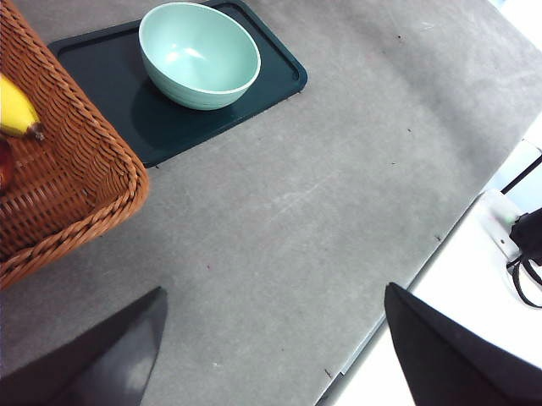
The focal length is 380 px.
If every pixel's y were replaced by height minus y, which side would the banana land on, right or left?

Left.

From the wrist camera's view, which side of the banana faces away from the gripper: left or right?

Left.

